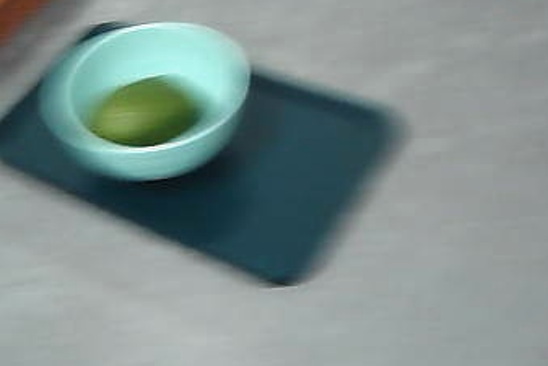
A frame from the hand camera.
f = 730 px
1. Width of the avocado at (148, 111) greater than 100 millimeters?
No
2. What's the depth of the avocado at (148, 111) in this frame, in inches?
18.5 inches
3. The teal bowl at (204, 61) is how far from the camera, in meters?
0.501 meters
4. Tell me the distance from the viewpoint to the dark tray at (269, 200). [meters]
0.482 meters
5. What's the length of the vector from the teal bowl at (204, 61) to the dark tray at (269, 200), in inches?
4.2 inches
